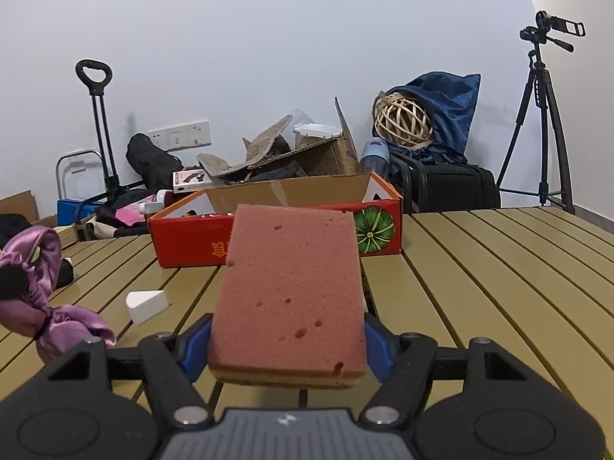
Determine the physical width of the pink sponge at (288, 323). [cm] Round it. 6 cm
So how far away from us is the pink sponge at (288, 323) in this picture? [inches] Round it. 5 in
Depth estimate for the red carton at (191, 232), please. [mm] 413 mm
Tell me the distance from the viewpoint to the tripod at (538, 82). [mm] 699 mm
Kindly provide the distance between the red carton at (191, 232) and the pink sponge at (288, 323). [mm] 313 mm
